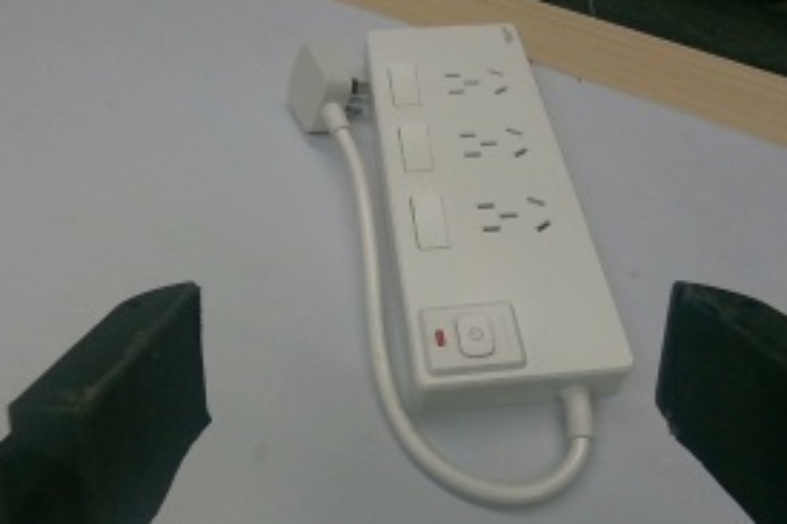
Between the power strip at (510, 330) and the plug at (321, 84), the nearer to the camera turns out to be the power strip.
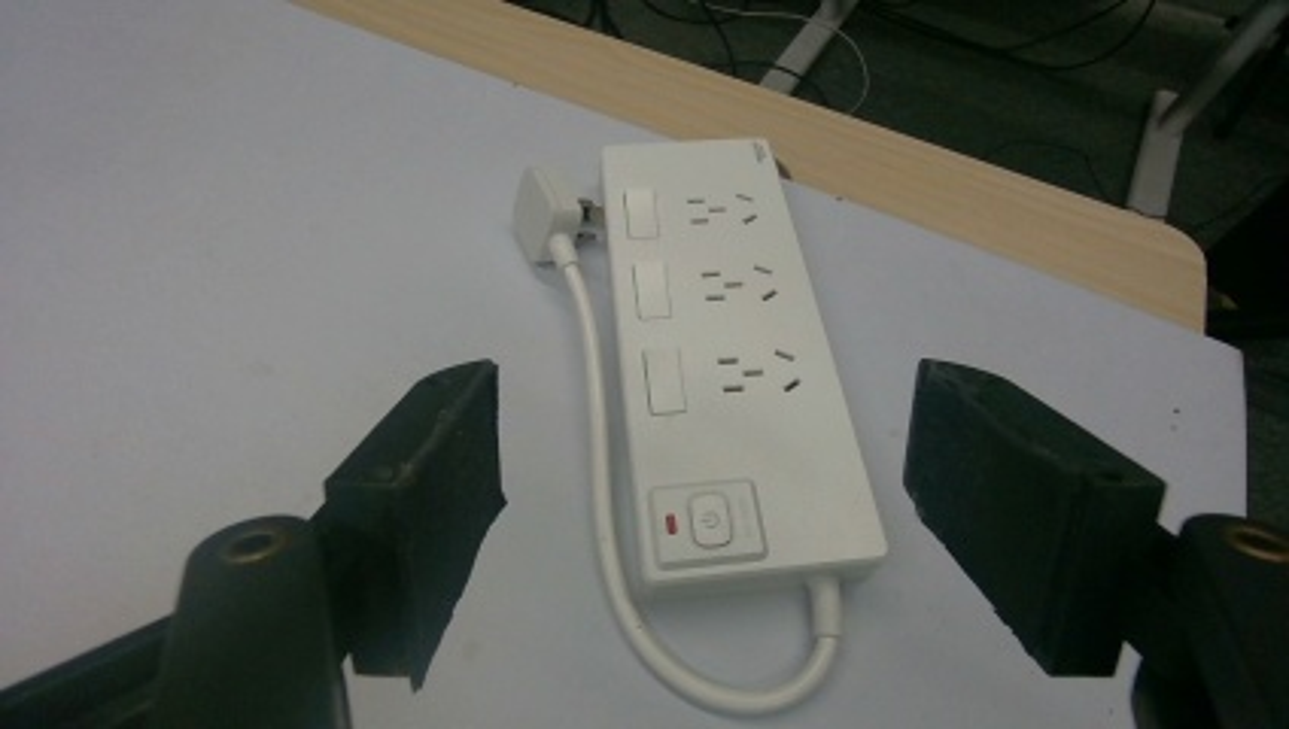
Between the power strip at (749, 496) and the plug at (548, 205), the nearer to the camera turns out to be the power strip.
